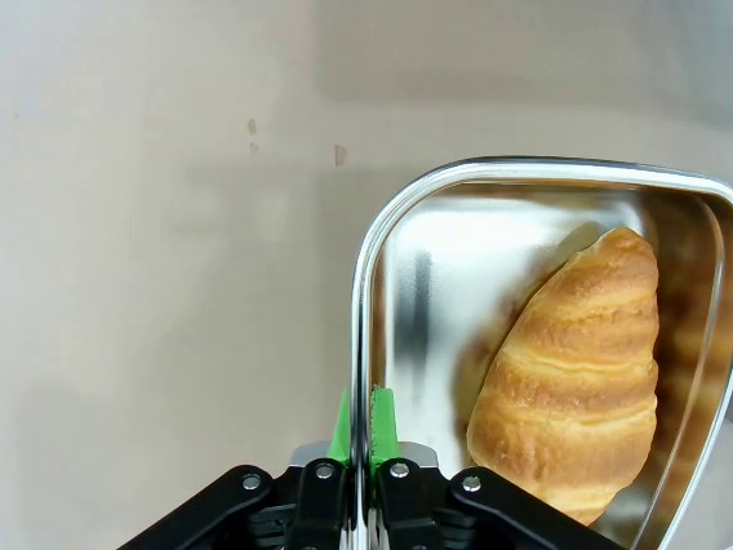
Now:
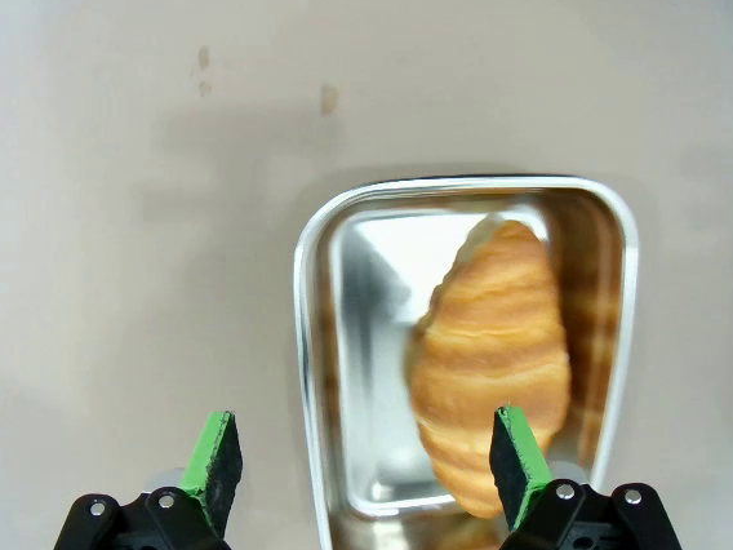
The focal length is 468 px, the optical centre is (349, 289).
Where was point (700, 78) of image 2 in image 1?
[623, 116]
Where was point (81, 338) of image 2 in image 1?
[158, 330]
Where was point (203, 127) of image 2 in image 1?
[254, 174]
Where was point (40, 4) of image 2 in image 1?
[121, 76]
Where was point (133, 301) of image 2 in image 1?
[202, 300]
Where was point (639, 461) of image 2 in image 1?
hidden
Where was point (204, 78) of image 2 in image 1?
[252, 140]
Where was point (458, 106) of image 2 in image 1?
[432, 156]
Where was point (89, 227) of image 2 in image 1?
[168, 246]
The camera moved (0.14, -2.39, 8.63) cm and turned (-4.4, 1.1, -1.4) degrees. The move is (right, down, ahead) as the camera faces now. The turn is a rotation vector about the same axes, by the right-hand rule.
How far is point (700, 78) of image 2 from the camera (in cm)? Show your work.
In image 1: (623, 116)
Lens distortion: too large to triangulate
Estimated depth ~ 18.7 cm
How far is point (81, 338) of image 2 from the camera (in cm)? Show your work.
In image 1: (158, 330)
Lens distortion: too large to triangulate
Estimated depth ~ 21.2 cm
